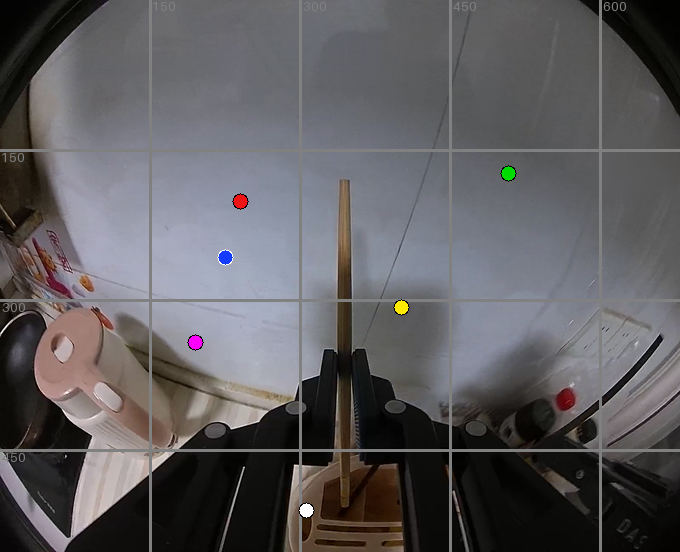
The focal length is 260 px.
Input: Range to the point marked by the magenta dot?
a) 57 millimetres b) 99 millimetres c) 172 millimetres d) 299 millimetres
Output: d
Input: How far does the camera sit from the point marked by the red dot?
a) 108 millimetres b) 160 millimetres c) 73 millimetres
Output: b
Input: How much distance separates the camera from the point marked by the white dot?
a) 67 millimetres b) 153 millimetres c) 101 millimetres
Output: b
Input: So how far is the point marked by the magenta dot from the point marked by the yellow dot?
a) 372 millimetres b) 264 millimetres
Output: b
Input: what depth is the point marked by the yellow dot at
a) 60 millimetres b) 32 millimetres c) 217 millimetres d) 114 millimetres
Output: c
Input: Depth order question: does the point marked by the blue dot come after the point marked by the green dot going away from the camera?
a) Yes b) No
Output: a
